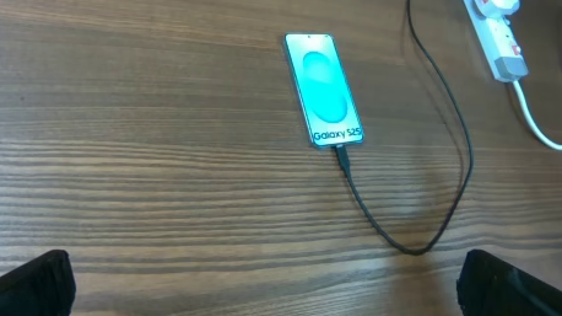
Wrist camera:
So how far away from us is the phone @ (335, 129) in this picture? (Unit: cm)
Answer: about 45.3 centimetres
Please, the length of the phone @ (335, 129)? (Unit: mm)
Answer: about 143 millimetres
